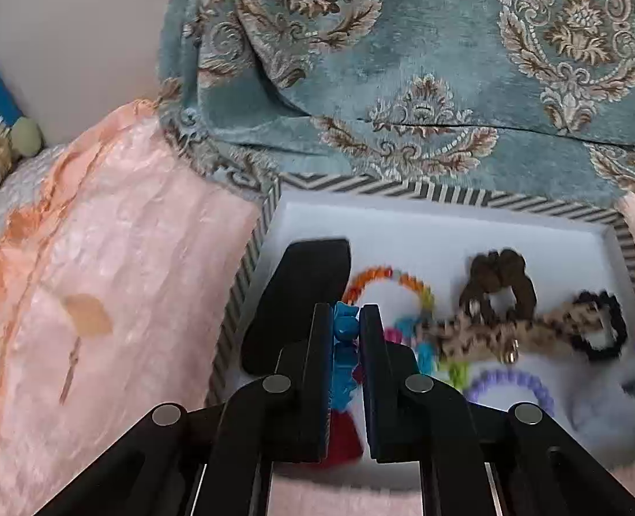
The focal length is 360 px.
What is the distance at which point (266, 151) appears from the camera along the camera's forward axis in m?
0.349

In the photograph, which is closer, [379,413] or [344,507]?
[379,413]

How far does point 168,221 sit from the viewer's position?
1.050 ft

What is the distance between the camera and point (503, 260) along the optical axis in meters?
0.233

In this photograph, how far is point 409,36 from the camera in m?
0.294

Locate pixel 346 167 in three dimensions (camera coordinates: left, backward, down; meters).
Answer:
(-0.028, -0.343, -0.089)

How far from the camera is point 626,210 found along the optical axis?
0.880 feet

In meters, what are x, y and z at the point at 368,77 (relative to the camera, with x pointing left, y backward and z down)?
(-0.051, -0.333, -0.187)

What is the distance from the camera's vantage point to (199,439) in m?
0.071

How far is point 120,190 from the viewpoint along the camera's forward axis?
342 mm

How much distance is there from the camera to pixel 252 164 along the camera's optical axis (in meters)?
0.338

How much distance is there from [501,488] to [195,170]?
1.207 feet

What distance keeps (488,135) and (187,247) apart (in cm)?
31.3

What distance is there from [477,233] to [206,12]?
326 mm

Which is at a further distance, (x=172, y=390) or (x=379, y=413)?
(x=172, y=390)

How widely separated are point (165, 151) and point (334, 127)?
0.194m

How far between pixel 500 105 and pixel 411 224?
17.1cm

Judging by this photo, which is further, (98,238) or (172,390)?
(98,238)

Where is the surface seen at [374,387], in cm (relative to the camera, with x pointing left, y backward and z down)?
(-1.3, -8.2, 3.2)

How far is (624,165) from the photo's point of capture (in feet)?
0.942

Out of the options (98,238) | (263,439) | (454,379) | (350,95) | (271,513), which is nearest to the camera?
(263,439)

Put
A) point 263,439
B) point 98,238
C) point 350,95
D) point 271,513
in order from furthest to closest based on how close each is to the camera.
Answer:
point 350,95, point 98,238, point 271,513, point 263,439

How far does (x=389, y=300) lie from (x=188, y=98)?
0.284m
